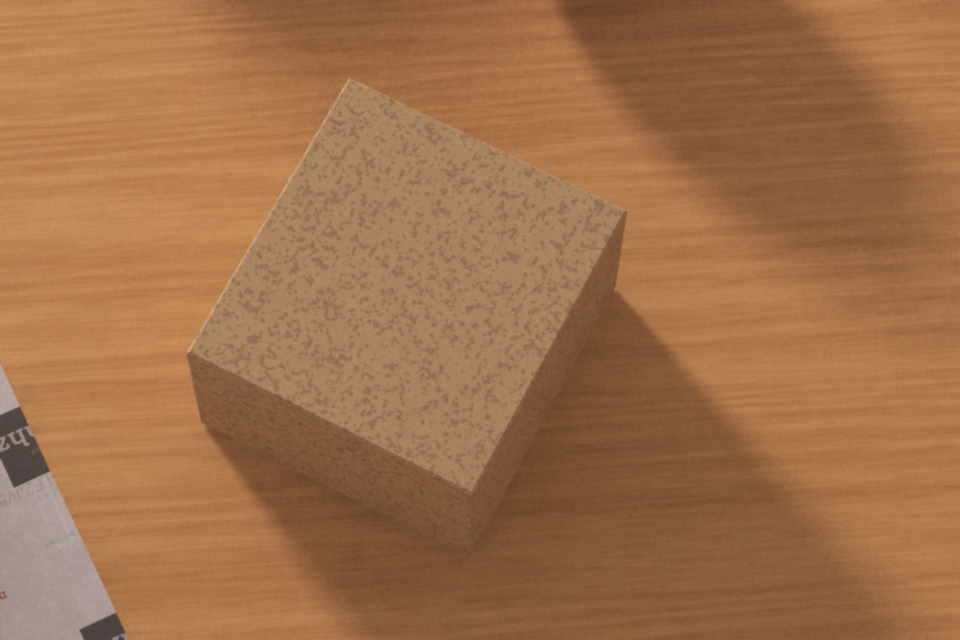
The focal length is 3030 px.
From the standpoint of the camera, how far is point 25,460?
1003 mm

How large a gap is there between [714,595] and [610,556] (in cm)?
3.6

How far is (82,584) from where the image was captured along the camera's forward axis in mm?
988

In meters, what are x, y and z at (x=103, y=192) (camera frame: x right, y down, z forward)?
(-0.129, -0.044, 1.038)

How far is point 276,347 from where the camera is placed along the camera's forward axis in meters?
0.947

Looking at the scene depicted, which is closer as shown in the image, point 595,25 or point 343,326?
point 343,326

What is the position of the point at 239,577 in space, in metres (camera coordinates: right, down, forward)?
(-0.079, 0.084, 0.990)

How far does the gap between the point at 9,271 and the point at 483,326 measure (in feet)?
0.587

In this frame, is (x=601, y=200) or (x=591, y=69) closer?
(x=601, y=200)

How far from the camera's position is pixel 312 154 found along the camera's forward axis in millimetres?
971

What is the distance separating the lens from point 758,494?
1.003 metres

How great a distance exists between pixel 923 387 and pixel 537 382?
0.479ft

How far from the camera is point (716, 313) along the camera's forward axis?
40.39 inches

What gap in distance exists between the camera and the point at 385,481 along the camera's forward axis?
96.3cm

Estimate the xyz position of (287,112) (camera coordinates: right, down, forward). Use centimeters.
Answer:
(-6.7, -7.2, 105.0)

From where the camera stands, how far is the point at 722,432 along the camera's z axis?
101.1 centimetres

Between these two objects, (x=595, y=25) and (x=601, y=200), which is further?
(x=595, y=25)

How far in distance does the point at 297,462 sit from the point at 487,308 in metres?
0.090

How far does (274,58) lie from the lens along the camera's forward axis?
1.058 meters

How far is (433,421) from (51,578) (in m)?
0.145

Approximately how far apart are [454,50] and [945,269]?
0.186 metres
